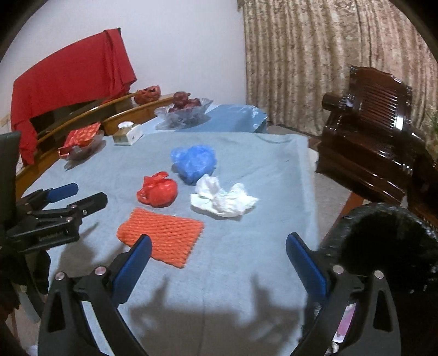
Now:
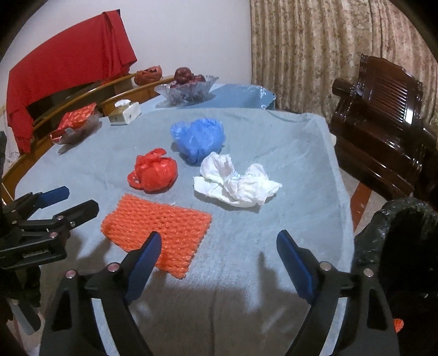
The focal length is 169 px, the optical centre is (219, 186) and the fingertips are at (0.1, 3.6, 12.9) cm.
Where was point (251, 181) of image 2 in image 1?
[234, 197]
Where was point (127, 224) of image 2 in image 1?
[139, 230]
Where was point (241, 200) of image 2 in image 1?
[226, 211]
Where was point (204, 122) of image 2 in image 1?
[199, 149]
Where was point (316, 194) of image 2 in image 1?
[288, 204]
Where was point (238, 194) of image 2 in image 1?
[223, 207]
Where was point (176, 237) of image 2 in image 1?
[177, 238]
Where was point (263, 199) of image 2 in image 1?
[242, 210]
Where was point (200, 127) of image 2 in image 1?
[195, 153]
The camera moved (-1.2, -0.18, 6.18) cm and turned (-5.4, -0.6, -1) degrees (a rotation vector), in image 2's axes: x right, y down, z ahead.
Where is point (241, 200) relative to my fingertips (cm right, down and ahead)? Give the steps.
Match in image 1: (226, 211)
Lens distortion: small
With the camera's turn undone = (226, 211) rotated by (5.4, 0.6, 1) degrees = (227, 195)
Parallax in x = 227 - 241 = -14 px
Pixels from centre = 227 - 219 = 8 px
Depth = (focal length × move right - pixels from centre × move ahead) / parallax = (169 × (-1.2) - 8 × 6.18) / (-14) = (-202.8 - 49.44) / (-14) = -252.24 / (-14) = 18.0 cm
Right of the camera = (x - centre x) × depth / focal length = (241 - 219) × 18.0 / 169 = 2.3 cm
Down from the camera = (y - centre y) × depth / focal length = (200 - 186) × 18.0 / 169 = 1.5 cm
From the fingertips = (right, down, depth) - fingertips = (2.3, 1.5, 18.0) - (0.1, 3.6, 12.9) = (2.2, -2.1, 5.1) cm
Between the fingers? no
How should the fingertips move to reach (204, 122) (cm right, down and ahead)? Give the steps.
Match in image 1: (199, 149)
Lens distortion: too large to triangulate
Depth ≈ 27.0 cm
Right of the camera ≈ -2.4 cm
Down from the camera ≈ -10.8 cm
From the fingertips = (right, down, depth) - fingertips = (-2.4, -10.8, 27.0) - (0.1, 3.6, 12.9) = (-2.5, -14.4, 14.1) cm
Between the fingers? no
